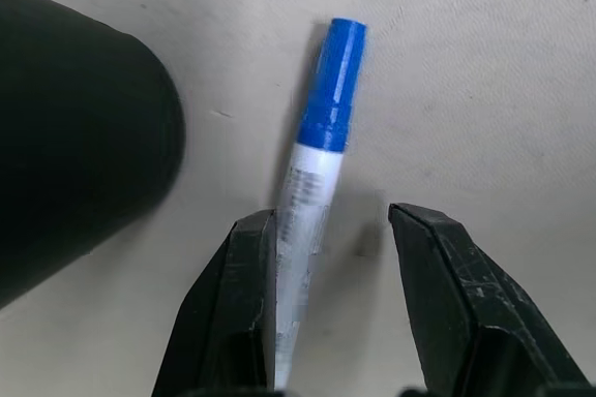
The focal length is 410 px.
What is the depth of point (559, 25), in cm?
10.0
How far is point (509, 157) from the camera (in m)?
0.11
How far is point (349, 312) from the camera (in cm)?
12.2
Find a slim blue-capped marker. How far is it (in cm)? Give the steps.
Position in the image: (316, 161)
Edge pixels: (282, 196), (328, 207)
Apparent size = sqrt((328 - 282)^2 + (207 - 196)^2) = 47 px
Physical size ≈ 1.3 cm
Depth = focal length * physical size / apparent size = 410 * 1.3 / 47 = 11.3 cm
